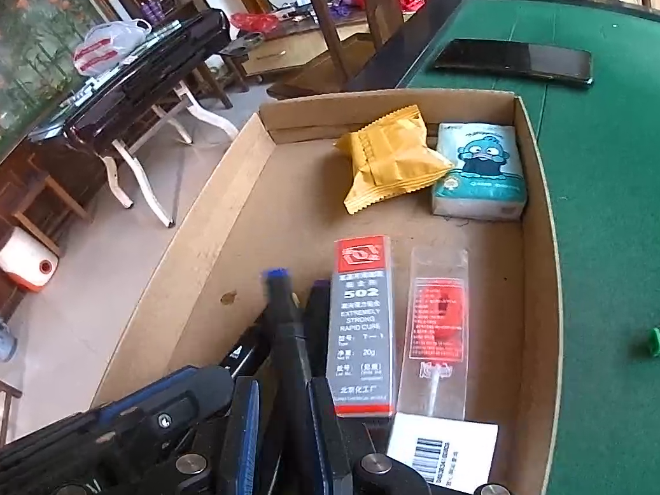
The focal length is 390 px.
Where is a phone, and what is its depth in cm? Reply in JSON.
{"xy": [515, 60], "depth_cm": 26.5}
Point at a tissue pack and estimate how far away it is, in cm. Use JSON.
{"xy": [480, 170], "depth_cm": 19.2}
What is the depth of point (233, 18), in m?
2.219
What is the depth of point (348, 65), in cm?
75.9
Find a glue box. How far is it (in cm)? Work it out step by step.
Position in the image: (361, 326)
Opposite edges: (329, 326), (394, 326)
Size in pixels = 394 - 329 = 65 px
Real size ≈ 2.7 cm
Depth = focal length × real size / size in pixels = 390 × 2.7 / 65 = 16.2 cm
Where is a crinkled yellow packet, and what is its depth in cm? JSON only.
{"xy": [388, 157], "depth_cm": 20.1}
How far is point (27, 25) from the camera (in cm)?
187.8
